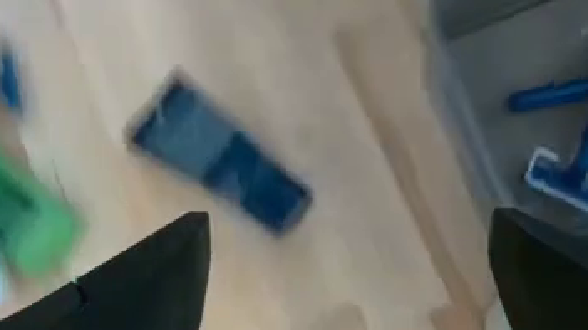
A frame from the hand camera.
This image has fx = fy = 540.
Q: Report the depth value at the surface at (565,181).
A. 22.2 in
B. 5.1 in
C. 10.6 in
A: C. 10.6 in
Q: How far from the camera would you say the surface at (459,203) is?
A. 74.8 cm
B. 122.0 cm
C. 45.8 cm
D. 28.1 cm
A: D. 28.1 cm
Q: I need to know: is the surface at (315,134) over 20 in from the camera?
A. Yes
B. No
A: B. No
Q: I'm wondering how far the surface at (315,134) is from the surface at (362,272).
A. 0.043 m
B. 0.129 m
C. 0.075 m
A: C. 0.075 m
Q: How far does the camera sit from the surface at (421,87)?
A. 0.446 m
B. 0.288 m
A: B. 0.288 m
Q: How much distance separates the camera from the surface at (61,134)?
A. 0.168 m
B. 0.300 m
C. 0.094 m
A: B. 0.300 m
